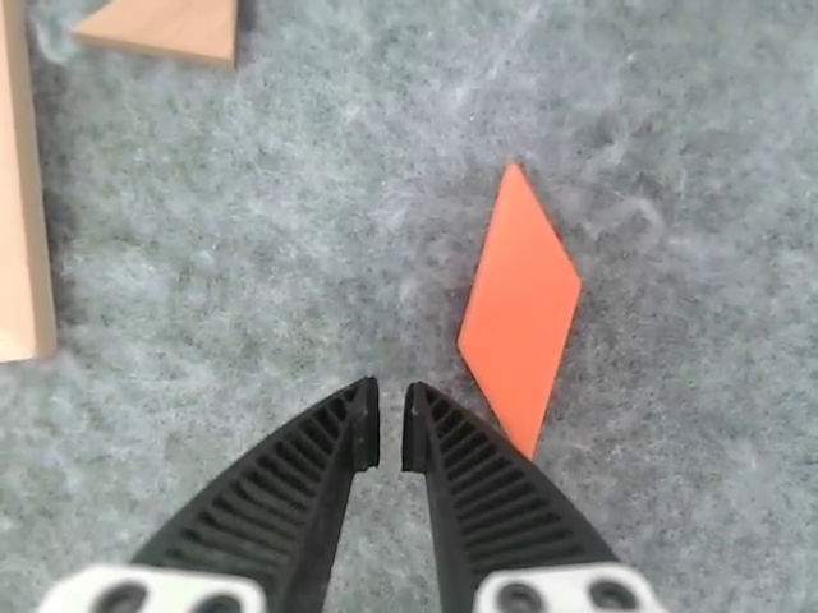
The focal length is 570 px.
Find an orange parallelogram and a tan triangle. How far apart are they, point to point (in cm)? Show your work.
Orange parallelogram: at (518, 314), depth ≈ 14.3 cm
Tan triangle: at (165, 30), depth ≈ 13.3 cm
Gap across the image ≈ 10.6 cm
Depth gap = 14.3 - 13.3 = 1.0 cm
Straight-line distance = sqrt(gap across the image^2 + depth gap^2) = sqrt(10.6^2 + 1.0^2) = 10.6 cm
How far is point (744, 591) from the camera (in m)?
0.162
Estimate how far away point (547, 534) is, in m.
0.087
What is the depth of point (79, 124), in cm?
14.1
